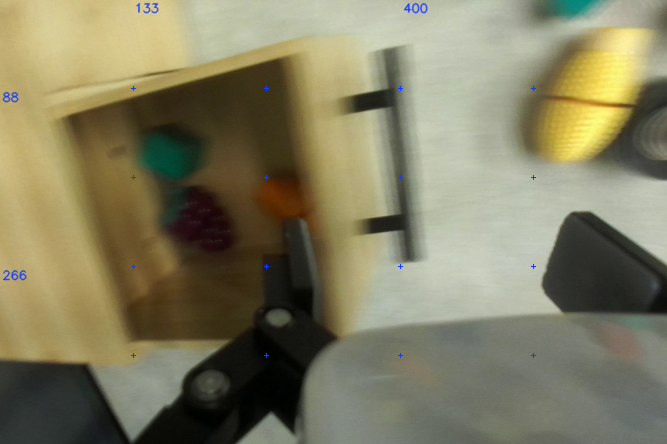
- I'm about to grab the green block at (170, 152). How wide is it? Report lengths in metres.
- 0.049 metres
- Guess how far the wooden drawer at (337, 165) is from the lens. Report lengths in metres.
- 0.219 metres
